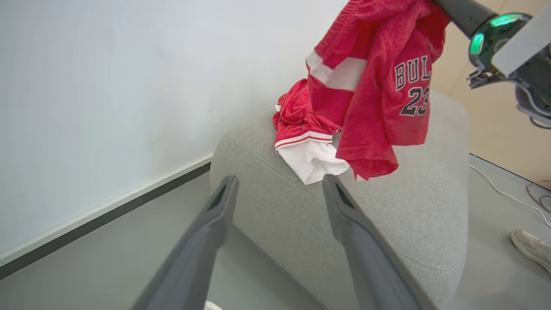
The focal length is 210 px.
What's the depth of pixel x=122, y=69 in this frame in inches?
18.1 inches
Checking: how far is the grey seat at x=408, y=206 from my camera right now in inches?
14.5 inches
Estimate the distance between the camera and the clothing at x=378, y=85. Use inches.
9.3 inches
